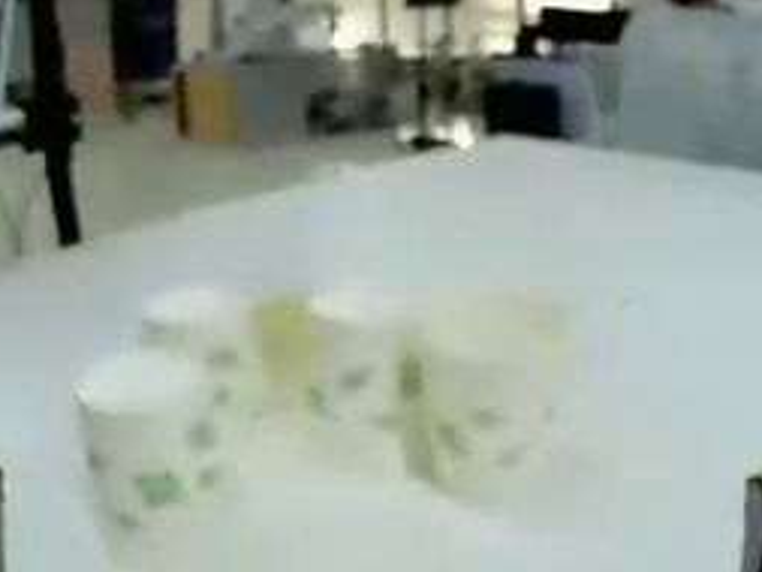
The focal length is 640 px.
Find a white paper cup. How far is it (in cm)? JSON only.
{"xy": [197, 323], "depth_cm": 28.3}
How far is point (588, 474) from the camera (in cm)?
27.9
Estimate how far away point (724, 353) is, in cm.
37.6
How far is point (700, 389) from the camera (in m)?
0.34
